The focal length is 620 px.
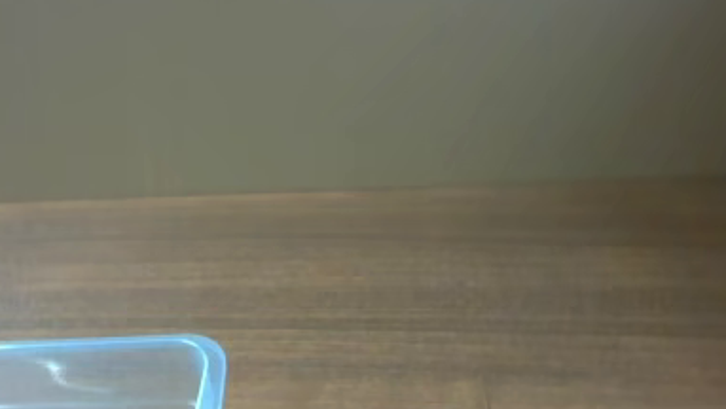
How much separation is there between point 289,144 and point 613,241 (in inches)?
11.98

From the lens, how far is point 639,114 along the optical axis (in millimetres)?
603

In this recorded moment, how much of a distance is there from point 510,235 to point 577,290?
9.0cm

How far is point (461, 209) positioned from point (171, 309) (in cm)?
28.1

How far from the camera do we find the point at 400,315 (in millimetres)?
435

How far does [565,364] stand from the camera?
0.385m

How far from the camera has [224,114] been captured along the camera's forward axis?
59.5 cm

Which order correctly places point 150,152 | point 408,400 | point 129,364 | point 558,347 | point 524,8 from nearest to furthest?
point 129,364 → point 408,400 → point 558,347 → point 524,8 → point 150,152

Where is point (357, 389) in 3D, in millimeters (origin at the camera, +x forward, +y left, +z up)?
(367, 4, -111)

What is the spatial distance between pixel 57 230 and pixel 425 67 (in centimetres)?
38.3

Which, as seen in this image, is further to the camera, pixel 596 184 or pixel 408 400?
pixel 596 184

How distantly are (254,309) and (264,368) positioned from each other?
6.6cm

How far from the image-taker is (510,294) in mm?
455

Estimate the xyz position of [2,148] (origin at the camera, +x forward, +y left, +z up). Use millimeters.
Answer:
(606, 375, 59)

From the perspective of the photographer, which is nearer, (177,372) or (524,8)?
(177,372)

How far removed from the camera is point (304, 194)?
628 millimetres

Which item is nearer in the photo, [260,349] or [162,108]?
[260,349]

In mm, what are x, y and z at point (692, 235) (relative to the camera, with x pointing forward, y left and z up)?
(527, -267, -26)

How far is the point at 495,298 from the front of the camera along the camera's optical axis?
0.450 m

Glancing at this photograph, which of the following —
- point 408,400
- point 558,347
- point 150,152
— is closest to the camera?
point 408,400

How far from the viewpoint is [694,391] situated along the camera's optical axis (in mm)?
362

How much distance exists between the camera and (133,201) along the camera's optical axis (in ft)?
2.046

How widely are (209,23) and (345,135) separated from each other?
16.6 cm
